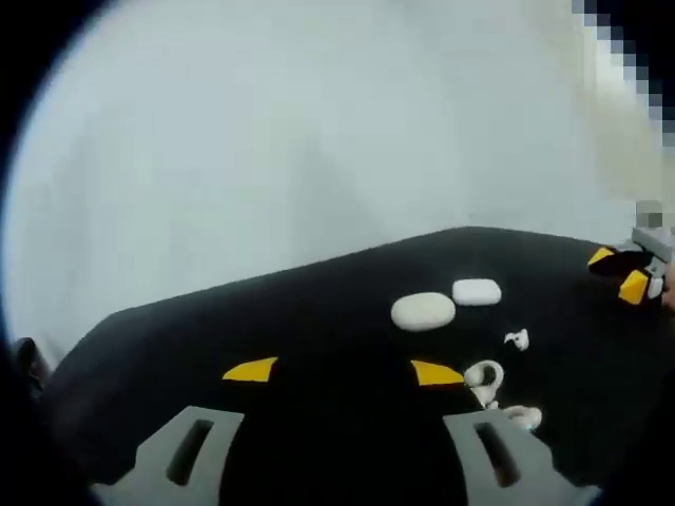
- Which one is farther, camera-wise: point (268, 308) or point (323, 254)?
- I'd go with point (323, 254).
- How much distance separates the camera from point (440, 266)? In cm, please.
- It's about 36.4 cm away.
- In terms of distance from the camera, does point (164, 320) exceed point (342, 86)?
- no
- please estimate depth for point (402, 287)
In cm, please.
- About 30.6 cm from the camera.
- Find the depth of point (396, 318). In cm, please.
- 19.7 cm.
